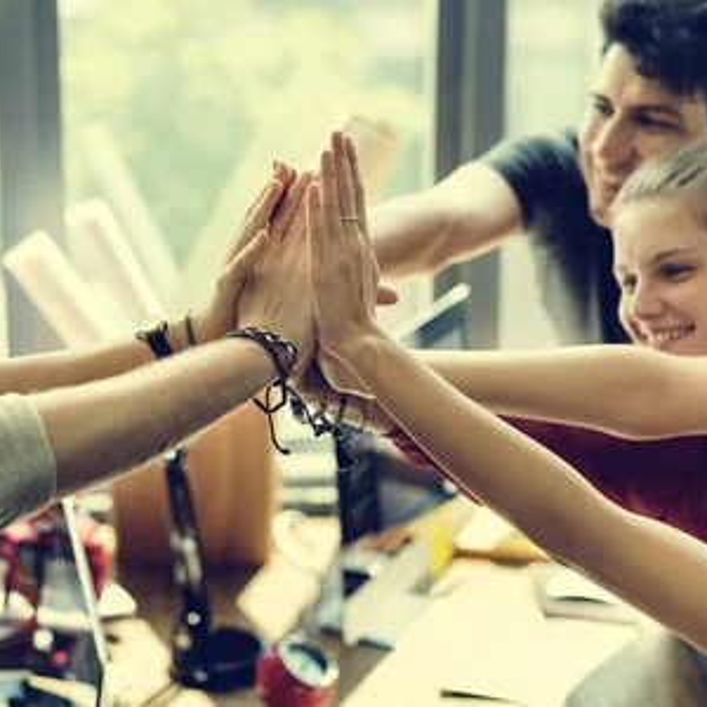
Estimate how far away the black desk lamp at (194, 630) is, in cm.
186.9
